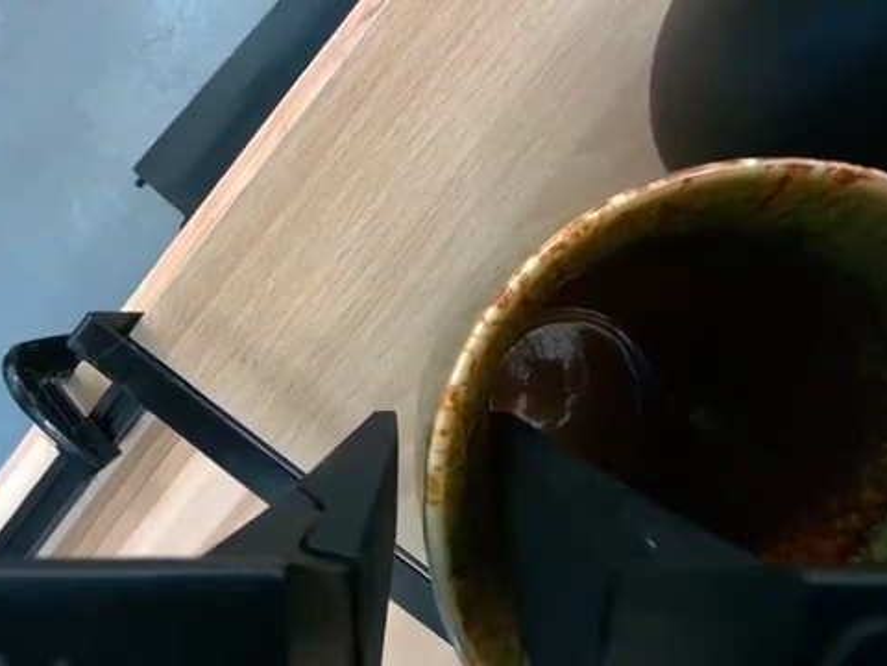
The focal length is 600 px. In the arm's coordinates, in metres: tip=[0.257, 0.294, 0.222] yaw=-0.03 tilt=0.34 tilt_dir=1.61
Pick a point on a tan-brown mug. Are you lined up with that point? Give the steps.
Tan-brown mug: at (727, 372)
Where the gripper would land: (452, 442)
Offset right in the image ~ 0.074 m
Offset up in the image ~ 0.009 m
Image right, in the arm's axes = (cos(yaw), sin(yaw)) = (cos(-0.03), sin(-0.03)) = (1.000, -0.030)
Image up, in the arm's axes = (-sin(yaw), cos(yaw)) = (0.030, 1.000)
Move = offset right * image right + offset up * image up = 0.074 * (1.000, -0.030) + 0.009 * (0.030, 1.000) = (0.074, 0.007) m
Target = tip + move = (0.257, 0.294) + (0.074, 0.007) = (0.331, 0.301) m
Distance to move = sqrt(0.074**2 + 0.007**2) = 0.074 m
Lined up (within 0.02 m)? 0.074 >= 0.02, so no
